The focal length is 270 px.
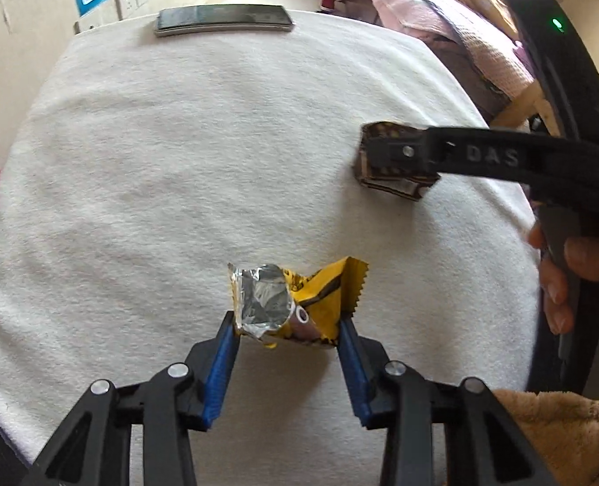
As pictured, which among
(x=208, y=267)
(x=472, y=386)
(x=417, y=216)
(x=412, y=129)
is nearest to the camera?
(x=472, y=386)

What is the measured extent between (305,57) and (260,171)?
15.7 cm

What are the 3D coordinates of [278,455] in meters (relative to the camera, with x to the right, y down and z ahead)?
(-0.009, 0.108, 0.108)

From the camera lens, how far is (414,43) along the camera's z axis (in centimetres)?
32.2

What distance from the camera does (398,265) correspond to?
16.3cm

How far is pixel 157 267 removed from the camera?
0.129 m

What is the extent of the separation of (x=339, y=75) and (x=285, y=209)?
163 millimetres

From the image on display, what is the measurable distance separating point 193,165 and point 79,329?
0.386 feet

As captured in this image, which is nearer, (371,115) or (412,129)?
(412,129)

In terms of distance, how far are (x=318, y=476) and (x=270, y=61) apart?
312 mm

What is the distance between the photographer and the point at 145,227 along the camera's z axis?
13.4 cm

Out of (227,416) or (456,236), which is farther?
(456,236)

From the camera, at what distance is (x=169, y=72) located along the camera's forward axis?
0.180 metres

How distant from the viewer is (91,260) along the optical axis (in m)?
0.119

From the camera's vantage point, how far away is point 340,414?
123 millimetres

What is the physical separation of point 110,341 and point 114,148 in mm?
124

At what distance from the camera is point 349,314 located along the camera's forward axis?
0.377 ft

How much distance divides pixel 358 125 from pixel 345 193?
70mm

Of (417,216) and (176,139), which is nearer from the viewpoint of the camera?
(176,139)

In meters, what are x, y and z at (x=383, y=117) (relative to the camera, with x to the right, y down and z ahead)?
(0.074, -0.110, 0.214)

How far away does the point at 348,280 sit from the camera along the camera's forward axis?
115 millimetres

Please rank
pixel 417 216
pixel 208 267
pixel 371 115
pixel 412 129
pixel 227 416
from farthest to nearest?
pixel 371 115, pixel 417 216, pixel 412 129, pixel 208 267, pixel 227 416

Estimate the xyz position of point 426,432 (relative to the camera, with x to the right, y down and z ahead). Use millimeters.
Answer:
(32, 47, 51)
